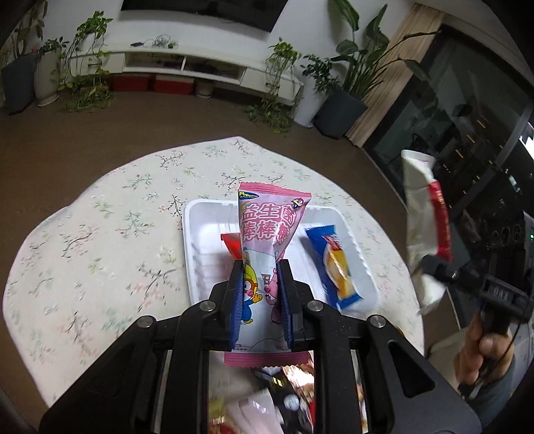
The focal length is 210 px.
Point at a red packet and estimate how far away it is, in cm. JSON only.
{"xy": [231, 245], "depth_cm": 23.2}
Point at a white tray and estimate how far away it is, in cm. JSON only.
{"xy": [194, 240], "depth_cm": 25.4}
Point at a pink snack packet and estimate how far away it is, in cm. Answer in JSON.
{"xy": [267, 230], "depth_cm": 12.1}
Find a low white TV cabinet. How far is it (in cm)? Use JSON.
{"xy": [187, 63], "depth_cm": 130.5}
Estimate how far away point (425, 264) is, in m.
0.166
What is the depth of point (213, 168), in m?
0.374
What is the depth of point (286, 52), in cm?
132.1
